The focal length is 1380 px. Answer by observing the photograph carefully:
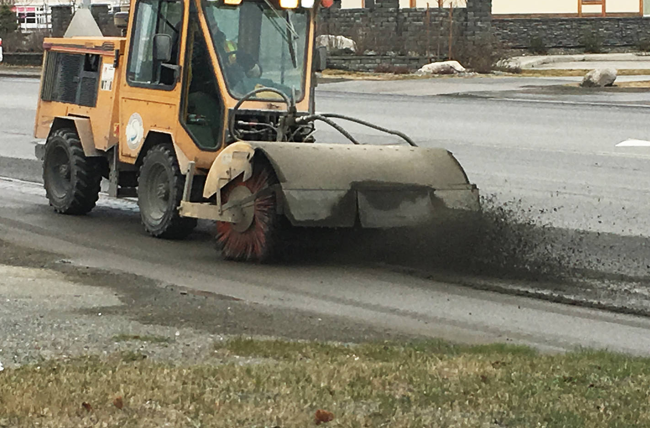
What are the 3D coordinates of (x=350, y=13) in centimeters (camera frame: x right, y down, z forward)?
(88, -699, 4797)

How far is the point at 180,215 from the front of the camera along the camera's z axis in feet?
38.6

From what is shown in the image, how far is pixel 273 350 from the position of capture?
7.66 meters

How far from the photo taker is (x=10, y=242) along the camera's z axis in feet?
40.2

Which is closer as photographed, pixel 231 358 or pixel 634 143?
pixel 231 358

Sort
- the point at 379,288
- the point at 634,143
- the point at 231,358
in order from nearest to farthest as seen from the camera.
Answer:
the point at 231,358, the point at 379,288, the point at 634,143

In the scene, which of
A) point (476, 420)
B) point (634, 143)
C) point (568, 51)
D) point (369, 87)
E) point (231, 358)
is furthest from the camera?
point (568, 51)

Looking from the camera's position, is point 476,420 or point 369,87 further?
point 369,87

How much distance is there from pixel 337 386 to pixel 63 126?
8460mm

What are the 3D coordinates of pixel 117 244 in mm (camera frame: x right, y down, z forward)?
(-1856, 271, 12322)

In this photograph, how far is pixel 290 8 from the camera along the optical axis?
12305mm

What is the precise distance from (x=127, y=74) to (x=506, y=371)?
6741mm

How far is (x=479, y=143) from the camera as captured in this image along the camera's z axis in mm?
19903

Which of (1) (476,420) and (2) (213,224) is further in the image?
(2) (213,224)

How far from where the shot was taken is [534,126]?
2217 centimetres

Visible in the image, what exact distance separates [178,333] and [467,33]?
37.9 m

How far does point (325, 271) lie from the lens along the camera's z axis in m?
11.0

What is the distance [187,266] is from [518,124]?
40.6 feet

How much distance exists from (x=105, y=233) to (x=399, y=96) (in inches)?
747

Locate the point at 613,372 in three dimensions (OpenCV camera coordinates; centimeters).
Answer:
(148, 81, 709)

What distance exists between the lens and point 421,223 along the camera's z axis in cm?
1109

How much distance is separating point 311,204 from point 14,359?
149 inches

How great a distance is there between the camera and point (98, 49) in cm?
1338
